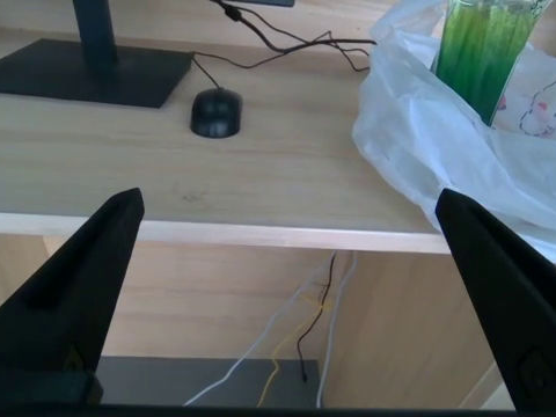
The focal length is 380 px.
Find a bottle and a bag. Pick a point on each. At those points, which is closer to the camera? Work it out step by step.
Bottle: pixel (485, 46), depth ≈ 27.4 cm
Bag: pixel (497, 151), depth ≈ 24.1 cm
Compare the depths: 24.1 < 27.4
Closer: bag
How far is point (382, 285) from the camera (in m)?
0.70
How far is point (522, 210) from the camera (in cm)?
23.3
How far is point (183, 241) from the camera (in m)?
0.27
